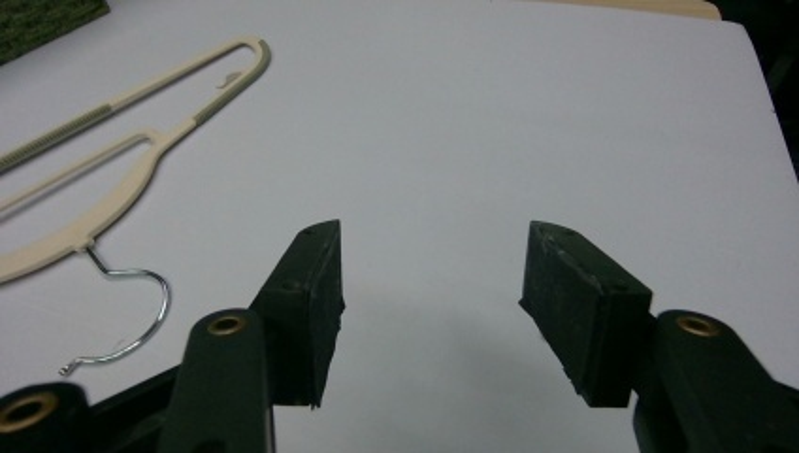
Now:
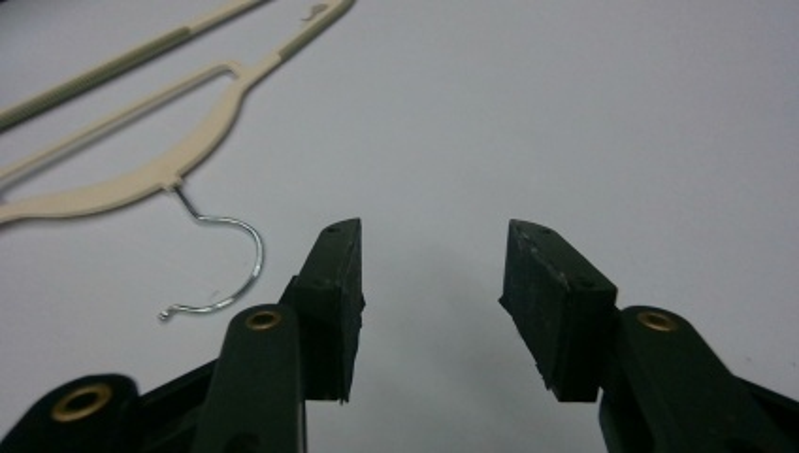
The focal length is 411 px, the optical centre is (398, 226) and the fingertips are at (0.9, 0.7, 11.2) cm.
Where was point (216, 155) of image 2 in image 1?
[130, 214]
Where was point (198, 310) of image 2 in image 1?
[103, 359]
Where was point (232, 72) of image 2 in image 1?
[149, 139]
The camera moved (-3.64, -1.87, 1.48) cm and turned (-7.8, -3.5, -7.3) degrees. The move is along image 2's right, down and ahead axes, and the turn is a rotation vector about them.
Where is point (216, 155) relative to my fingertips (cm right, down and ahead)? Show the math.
Same point in image 1: (130, 214)
Lens distortion: small
Corrected for the turn = (130, 214) rotated by (7.8, 3.5, 7.3) degrees = (167, 127)
Parallax in x = 167 − 216 = -49 px
Pixels from centre = 167 − 398 = -231 px
Depth = (focal length × move right − pixels from centre × move ahead) / parallax = (411 × (-3.64) − (-231) × 1.48) / (-49) = (-1496.04 − (-341.88)) / (-49) = -1154.16 / (-49) = 23.6 cm
Right of the camera = (x − centre x) × depth / focal length = (216 − 398) × 23.6 / 411 = -10.5 cm
Down from the camera = (y − centre y) × depth / focal length = (155 − 226) × 23.6 / 411 = -4.1 cm
Offset = (right, down, depth) − fingertips = (-10.5, -4.1, 23.6) − (0.9, 0.7, 11.2) = (-11.4, -4.8, 12.4) cm
Between the fingers? no
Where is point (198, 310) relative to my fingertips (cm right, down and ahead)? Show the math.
Same point in image 1: (103, 359)
Lens distortion: small
Corrected for the turn = (103, 359) rotated by (7.8, 3.5, 7.3) degrees = (137, 262)
Parallax in x = 137 − 198 = -61 px
Pixels from centre = 137 − 398 = -261 px
Depth = (focal length × move right − pixels from centre × move ahead) / parallax = (411 × (-3.64) − (-261) × 1.48) / (-61) = (-1496.04 − (-386.28)) / (-61) = -1109.76 / (-61) = 18.2 cm
Right of the camera = (x − centre x) × depth / focal length = (198 − 398) × 18.2 / 411 = -8.9 cm
Down from the camera = (y − centre y) × depth / focal length = (310 − 226) × 18.2 / 411 = 3.7 cm
Offset = (right, down, depth) − fingertips = (-8.9, 3.7, 18.2) − (0.9, 0.7, 11.2) = (-9.8, 3.0, 7.0) cm
Between the fingers? no
